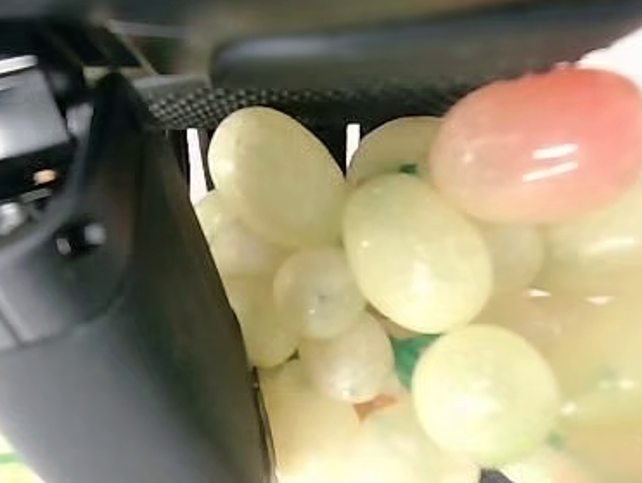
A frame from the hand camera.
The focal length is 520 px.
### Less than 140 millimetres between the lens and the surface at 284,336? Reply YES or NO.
YES

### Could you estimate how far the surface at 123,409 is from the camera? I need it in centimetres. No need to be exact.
Maybe 6 centimetres.

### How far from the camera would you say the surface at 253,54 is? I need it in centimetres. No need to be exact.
The depth is 5 centimetres.

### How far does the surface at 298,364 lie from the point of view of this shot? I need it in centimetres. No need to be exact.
Depth: 10 centimetres.

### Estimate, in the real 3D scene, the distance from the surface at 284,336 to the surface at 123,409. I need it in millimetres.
I'd say 41 millimetres.

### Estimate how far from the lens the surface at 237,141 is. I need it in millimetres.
Roughly 89 millimetres.

